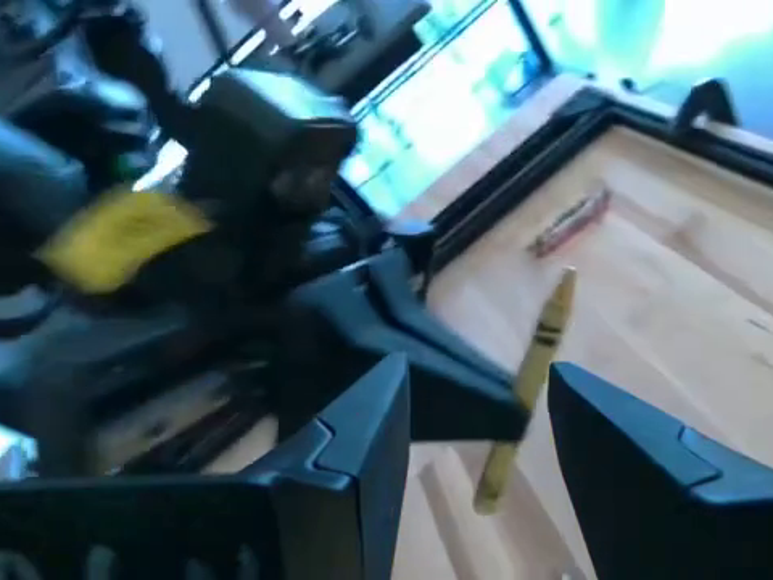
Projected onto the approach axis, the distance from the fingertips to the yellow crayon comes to 0.045 m.
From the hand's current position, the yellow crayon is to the right.
